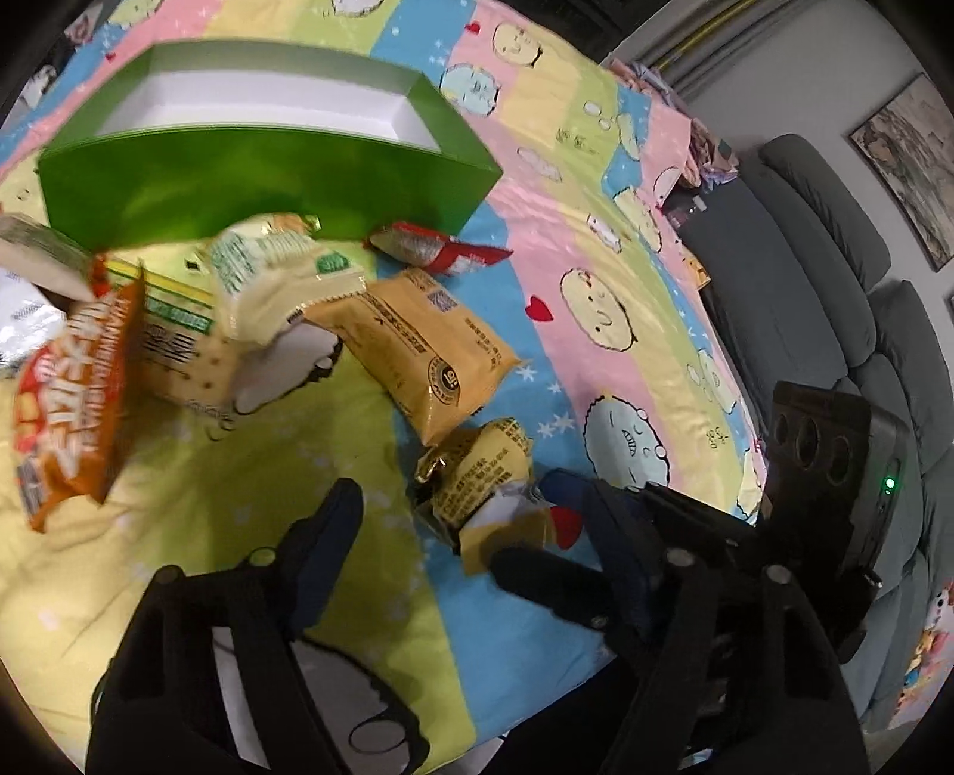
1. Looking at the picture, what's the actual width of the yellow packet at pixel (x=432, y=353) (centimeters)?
Around 7.6 centimeters across.
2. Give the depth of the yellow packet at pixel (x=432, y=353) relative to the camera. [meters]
I'd say 0.156 meters.
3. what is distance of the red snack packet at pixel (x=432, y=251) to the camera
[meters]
Roughly 0.198 meters from the viewpoint.
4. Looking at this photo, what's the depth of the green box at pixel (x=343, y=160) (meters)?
Maybe 0.164 meters.
